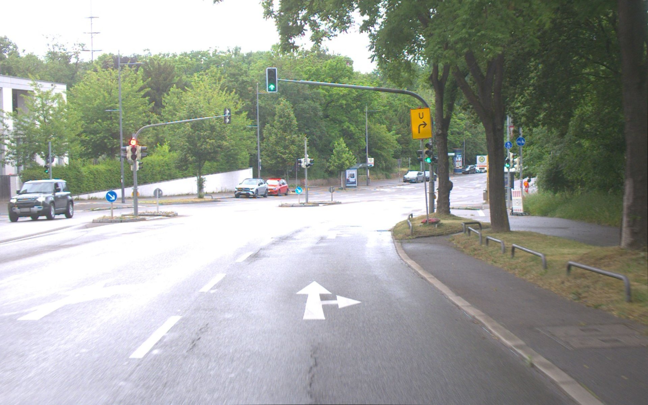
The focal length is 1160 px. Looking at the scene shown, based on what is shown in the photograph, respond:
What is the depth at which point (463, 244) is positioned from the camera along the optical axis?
27.8 m

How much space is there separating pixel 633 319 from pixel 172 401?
230 inches

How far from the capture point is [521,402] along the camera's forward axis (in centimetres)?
826

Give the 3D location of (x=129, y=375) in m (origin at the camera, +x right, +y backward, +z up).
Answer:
(-1.55, -9.30, -1.42)

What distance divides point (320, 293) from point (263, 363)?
6482 millimetres

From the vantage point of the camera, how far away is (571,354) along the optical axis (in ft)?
33.2

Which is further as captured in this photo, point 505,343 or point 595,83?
point 595,83

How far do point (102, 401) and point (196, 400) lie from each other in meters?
0.67

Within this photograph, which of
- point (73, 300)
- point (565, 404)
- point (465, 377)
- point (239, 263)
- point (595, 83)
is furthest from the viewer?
point (595, 83)

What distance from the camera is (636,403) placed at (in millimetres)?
7919

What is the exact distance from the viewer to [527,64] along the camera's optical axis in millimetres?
35159

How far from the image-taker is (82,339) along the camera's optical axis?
1158cm

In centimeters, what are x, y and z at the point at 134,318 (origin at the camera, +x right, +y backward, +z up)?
(-217, -1338, -138)

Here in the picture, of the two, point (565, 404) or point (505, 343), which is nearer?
point (565, 404)

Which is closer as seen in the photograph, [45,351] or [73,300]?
[45,351]

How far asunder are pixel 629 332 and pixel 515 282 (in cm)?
616

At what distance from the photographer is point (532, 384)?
877 cm

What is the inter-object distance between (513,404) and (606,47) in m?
25.8

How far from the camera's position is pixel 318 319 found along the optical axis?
13.3 meters

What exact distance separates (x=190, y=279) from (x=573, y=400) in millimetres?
11181

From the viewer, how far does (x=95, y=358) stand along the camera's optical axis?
1009 centimetres

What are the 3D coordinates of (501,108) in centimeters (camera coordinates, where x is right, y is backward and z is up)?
(439, -2825, 219)

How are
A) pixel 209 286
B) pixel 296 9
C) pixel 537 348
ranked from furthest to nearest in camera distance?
1. pixel 296 9
2. pixel 209 286
3. pixel 537 348
